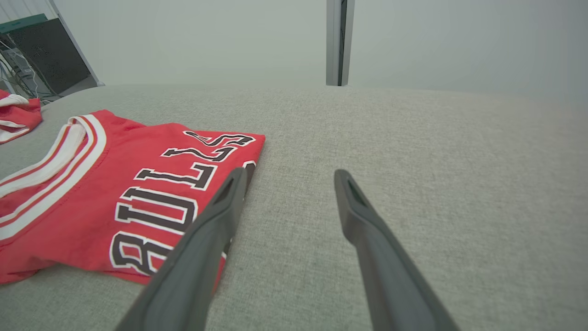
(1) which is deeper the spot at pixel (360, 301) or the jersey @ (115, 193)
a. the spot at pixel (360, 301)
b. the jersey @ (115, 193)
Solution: b.
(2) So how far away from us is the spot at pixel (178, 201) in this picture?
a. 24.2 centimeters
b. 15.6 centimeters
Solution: b.
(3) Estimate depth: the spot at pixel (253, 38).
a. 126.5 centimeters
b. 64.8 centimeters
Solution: b.
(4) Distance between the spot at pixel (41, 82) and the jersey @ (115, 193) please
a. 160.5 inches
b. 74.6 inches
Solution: b.
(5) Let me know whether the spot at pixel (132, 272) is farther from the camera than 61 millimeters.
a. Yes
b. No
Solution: a.
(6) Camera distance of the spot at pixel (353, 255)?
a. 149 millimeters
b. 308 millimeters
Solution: a.
